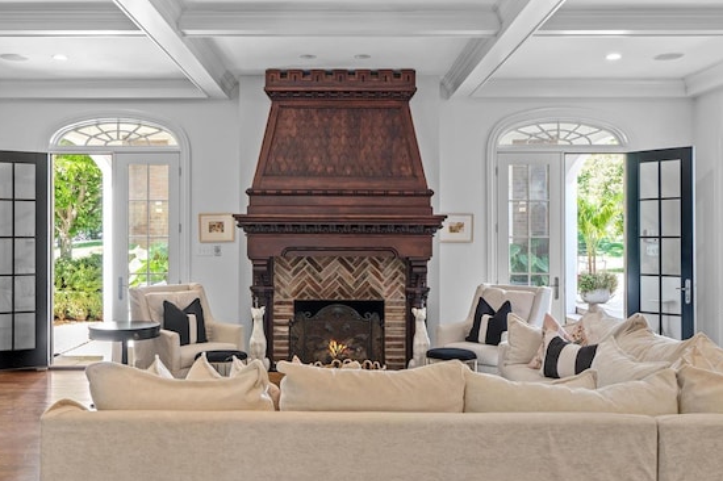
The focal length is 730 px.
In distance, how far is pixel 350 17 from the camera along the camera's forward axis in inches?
193

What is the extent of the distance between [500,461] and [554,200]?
17.5 feet

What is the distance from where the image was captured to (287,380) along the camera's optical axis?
2.59 metres

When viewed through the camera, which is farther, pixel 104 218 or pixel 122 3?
pixel 104 218

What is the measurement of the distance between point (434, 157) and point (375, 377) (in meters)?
4.68

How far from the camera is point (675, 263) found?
6.98 meters

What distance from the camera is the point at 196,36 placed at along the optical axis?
4.94 metres

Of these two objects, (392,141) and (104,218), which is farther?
(104,218)

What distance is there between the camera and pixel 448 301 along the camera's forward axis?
7.25 m

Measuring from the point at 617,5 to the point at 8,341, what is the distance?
6.22 meters

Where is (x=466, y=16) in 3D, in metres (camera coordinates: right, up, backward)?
(0.70, 1.51, -4.93)

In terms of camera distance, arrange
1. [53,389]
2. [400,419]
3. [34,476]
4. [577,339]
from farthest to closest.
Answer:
[53,389]
[577,339]
[34,476]
[400,419]

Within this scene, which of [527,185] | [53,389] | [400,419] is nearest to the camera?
[400,419]

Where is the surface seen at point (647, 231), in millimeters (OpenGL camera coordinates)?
(2784, 85, -7217)

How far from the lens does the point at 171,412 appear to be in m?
2.51

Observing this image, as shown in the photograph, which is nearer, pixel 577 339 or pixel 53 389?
pixel 577 339

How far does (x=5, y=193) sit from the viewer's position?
7131mm

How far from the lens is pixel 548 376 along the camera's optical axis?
4.55m

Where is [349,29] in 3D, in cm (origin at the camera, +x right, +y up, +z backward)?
(-8, 143, -493)

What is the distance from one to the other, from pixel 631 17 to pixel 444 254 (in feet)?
9.87

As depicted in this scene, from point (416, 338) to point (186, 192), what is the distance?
2.71 meters

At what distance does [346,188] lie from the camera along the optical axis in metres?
6.51

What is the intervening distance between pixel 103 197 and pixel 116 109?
4.66 meters
